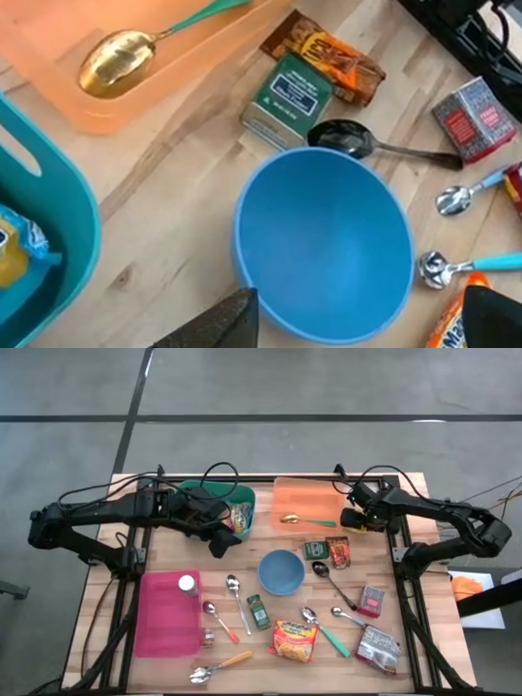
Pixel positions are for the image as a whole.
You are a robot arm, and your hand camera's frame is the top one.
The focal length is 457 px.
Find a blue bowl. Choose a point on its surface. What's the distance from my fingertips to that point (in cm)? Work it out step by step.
Where the fingertips would meet: at (363, 305), depth: about 11.0 cm
Blue bowl: at (325, 248), depth: about 40.3 cm
Ahead = object depth - fingertip depth = 40.3 - 11.0 = 29.3 cm
Right of the fingertips: about -0.7 cm
Down from the fingertips: about 0.1 cm
Straight-line distance = sqrt(ahead^2 + right^2 + down^2) = sqrt(29.3^2 + (-0.7)^2 + 0.1^2) = 29.3 cm
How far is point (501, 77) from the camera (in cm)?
59.8
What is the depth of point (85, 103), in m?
0.32
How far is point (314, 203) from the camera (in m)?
0.40
